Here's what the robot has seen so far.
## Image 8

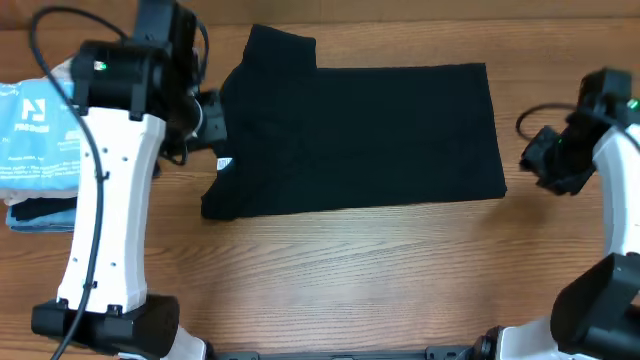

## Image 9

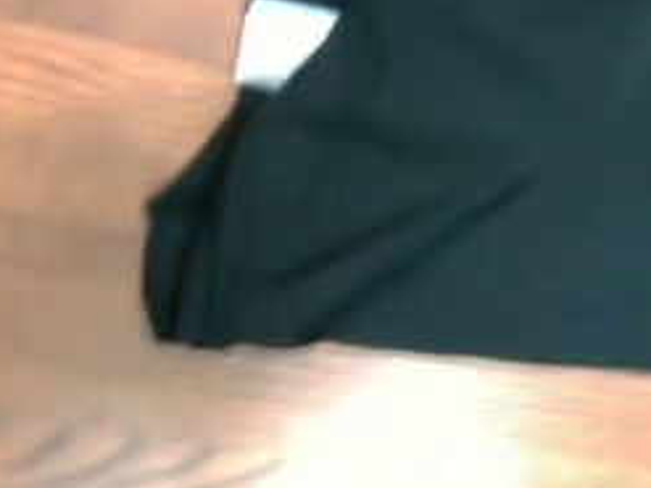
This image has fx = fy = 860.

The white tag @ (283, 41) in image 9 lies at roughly 33.6 cm from the camera.
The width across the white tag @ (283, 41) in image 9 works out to 3.0 cm.
